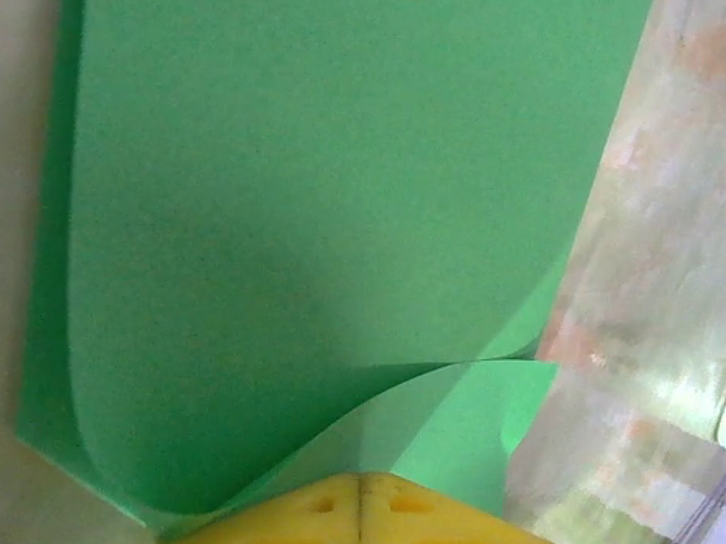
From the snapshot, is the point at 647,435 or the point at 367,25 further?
the point at 647,435

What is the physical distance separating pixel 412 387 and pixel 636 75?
0.079 m

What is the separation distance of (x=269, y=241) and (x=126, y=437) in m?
0.025

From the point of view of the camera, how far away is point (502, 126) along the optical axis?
0.301ft

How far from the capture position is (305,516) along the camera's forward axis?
7.5 centimetres

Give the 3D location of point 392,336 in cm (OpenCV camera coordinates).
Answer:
(0.4, 0.9, 8.8)

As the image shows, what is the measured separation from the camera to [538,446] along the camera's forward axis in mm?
153

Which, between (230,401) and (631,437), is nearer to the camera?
(230,401)

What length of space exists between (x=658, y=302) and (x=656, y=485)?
156 millimetres

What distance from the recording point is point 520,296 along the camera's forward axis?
11.4cm

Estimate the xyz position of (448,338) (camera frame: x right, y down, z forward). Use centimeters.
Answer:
(1.4, 1.1, 10.0)

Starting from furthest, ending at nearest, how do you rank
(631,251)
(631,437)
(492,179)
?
(631,437), (631,251), (492,179)

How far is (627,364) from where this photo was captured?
7.42 inches

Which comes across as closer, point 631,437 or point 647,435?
point 631,437

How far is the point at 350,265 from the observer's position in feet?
0.252

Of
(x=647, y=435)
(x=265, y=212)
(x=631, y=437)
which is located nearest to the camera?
(x=265, y=212)

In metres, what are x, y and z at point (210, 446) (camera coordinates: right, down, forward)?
(-0.017, 0.020, 0.069)

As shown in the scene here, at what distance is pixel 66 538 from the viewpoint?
59mm

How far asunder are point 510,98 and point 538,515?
12.9cm

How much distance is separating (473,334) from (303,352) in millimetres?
40

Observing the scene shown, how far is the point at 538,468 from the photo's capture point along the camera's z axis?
158mm

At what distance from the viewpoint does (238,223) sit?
6.2cm
